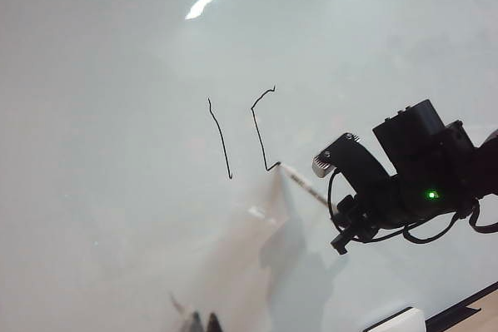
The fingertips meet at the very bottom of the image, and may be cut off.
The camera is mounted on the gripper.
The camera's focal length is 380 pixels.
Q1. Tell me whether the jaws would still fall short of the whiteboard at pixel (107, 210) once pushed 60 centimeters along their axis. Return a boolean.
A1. False

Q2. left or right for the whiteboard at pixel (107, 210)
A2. Left

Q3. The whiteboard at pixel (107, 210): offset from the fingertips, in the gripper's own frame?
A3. Left 17.0 centimeters; down 20.6 centimeters; forward 35.5 centimeters

